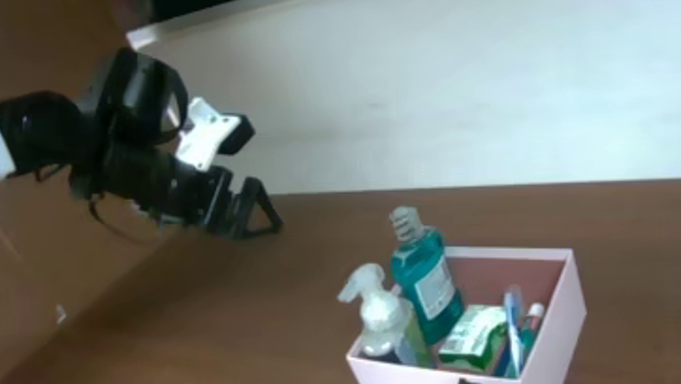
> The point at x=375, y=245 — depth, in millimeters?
991 mm from the camera.
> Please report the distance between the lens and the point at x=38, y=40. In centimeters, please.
It's 117.6 cm away.
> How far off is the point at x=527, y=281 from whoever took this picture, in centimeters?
It's 69.5 cm away.
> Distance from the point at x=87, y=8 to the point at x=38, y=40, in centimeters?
Looks like 12.5 cm.
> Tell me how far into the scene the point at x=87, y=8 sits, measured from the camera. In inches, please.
49.2 in.
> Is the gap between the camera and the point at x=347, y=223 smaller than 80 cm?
nope
